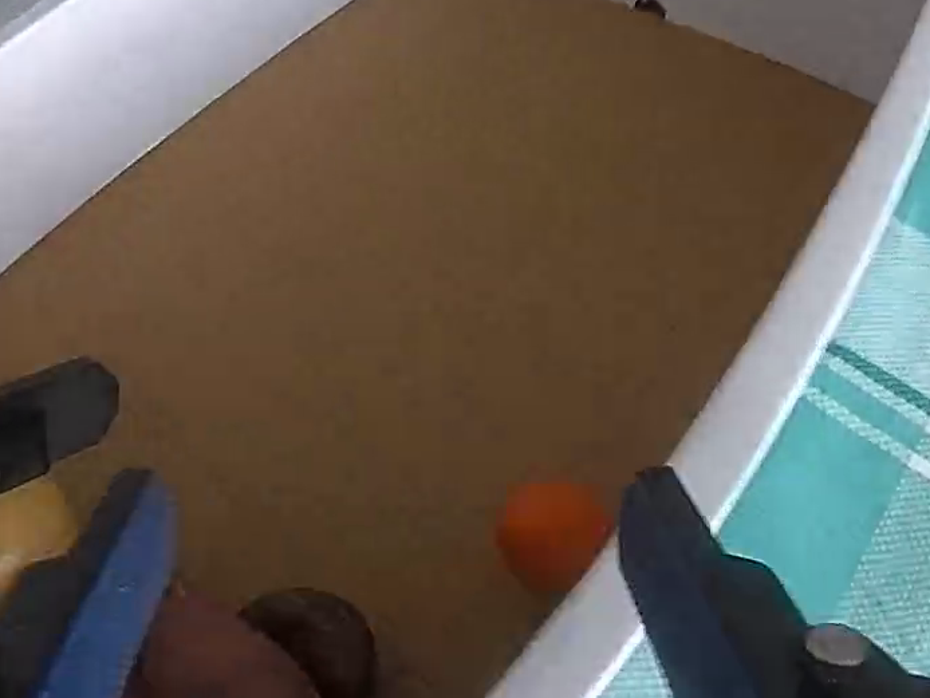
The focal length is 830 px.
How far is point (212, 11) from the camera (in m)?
0.365
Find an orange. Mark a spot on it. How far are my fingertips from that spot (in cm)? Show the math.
Where the fingertips would meet: pixel (397, 496), depth ≈ 12.9 cm
Orange: pixel (552, 529), depth ≈ 22.7 cm
Ahead = object depth - fingertip depth = 22.7 - 12.9 = 9.8 cm
Right of the fingertips ≈ 4.6 cm
Down from the fingertips ≈ 3.9 cm
Total distance = sqrt(ahead^2 + right^2 + down^2) = sqrt(9.8^2 + 4.6^2 + 3.9^2) = 11.5 cm
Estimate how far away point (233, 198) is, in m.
0.350
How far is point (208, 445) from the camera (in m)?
0.276
